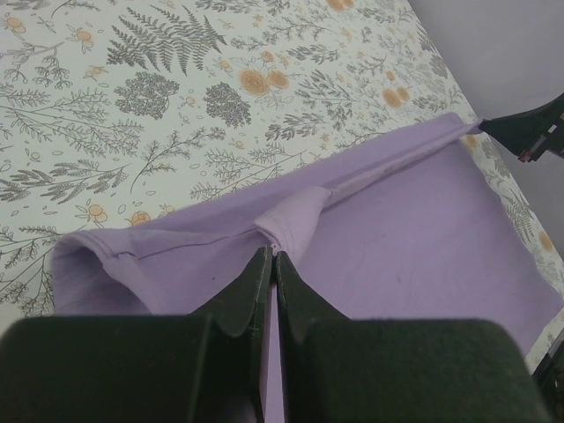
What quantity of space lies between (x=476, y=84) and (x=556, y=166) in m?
0.23

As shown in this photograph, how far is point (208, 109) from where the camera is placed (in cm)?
39.3

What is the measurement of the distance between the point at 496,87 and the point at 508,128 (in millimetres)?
208

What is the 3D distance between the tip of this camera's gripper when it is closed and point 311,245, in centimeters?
24.4

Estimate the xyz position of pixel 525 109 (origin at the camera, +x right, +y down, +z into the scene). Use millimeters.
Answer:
(490, -205, 668)

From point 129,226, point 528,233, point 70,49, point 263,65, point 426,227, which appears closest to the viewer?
point 129,226

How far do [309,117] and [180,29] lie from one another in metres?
0.19

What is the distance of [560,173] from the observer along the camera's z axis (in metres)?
0.64

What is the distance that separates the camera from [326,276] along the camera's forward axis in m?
0.39

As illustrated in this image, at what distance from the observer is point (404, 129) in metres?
0.56

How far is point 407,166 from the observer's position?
20.82 inches

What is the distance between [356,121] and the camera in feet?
1.68

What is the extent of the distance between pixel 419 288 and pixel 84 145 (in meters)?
0.41

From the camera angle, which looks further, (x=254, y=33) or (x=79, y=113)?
(x=254, y=33)

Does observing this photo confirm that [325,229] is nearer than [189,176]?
No

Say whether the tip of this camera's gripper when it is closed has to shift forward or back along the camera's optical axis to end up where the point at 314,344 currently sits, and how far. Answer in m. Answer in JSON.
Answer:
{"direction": "back", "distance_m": 0.117}

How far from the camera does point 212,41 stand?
1.421ft

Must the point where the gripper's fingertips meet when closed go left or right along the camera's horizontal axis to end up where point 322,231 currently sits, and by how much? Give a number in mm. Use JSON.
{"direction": "right", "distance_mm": 56}

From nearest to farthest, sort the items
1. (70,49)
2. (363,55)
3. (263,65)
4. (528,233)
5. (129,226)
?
1. (129,226)
2. (70,49)
3. (263,65)
4. (363,55)
5. (528,233)

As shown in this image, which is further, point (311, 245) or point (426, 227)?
point (426, 227)

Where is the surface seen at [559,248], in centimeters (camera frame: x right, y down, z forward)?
(56.0, 6.7, 67.3)

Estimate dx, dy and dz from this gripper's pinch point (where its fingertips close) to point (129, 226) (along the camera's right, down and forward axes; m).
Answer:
(-0.128, -0.007, 0.156)

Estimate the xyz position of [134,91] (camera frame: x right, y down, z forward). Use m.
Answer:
(-0.146, -0.129, 0.357)

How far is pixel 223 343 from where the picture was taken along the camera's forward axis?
0.04 meters

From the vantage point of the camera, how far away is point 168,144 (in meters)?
0.35

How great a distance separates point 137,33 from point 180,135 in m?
0.13
